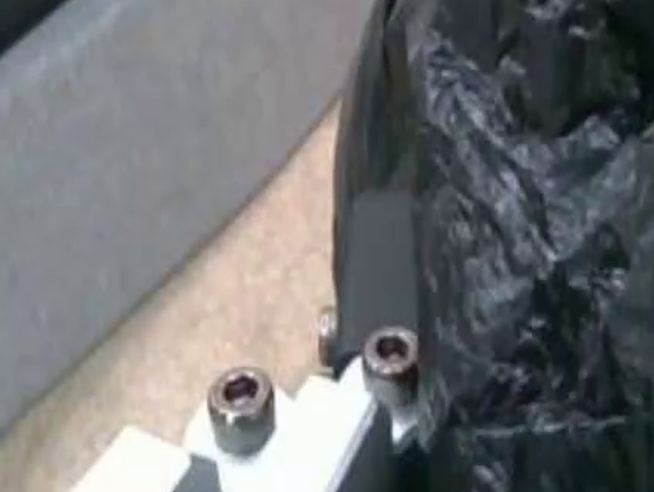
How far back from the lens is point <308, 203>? 60.9 cm
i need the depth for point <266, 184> 63.0 cm
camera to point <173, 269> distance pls 59.3 cm
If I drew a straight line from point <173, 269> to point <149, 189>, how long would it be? 6.2 cm
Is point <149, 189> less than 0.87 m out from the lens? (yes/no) Yes
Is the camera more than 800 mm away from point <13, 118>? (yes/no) No
